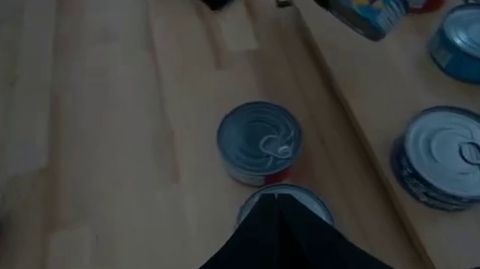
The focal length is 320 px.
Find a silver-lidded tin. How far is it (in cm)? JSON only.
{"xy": [258, 138], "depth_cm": 32.5}
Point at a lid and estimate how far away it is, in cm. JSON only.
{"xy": [459, 153], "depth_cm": 25.9}
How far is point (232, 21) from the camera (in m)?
0.456
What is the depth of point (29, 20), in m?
0.475
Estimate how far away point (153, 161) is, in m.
0.350
